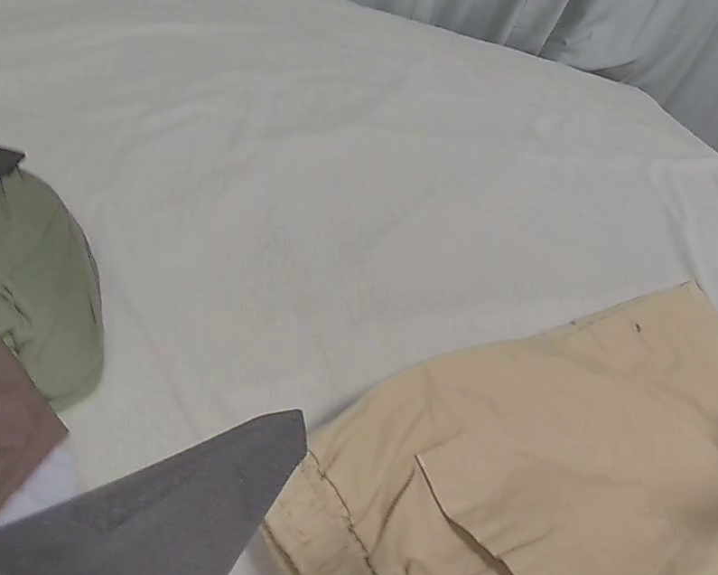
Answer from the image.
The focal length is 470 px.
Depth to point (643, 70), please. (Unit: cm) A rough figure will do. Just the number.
125
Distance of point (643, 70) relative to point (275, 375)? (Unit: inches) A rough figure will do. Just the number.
62
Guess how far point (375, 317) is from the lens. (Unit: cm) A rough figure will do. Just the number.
34
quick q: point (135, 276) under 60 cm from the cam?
yes
